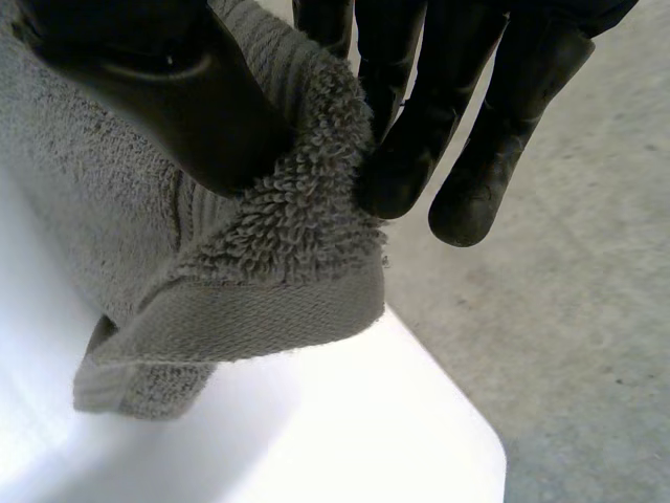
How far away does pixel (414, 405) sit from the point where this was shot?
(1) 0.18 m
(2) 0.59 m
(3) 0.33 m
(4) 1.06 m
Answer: 2
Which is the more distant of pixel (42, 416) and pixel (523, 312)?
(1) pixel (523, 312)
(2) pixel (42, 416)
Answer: 1
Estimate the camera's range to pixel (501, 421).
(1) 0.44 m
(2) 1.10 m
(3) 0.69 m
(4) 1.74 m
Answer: 3
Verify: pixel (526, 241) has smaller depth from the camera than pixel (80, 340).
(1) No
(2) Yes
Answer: 1
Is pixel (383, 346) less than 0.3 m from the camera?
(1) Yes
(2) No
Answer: 2
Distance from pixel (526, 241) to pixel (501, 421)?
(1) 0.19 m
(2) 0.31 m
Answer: 2
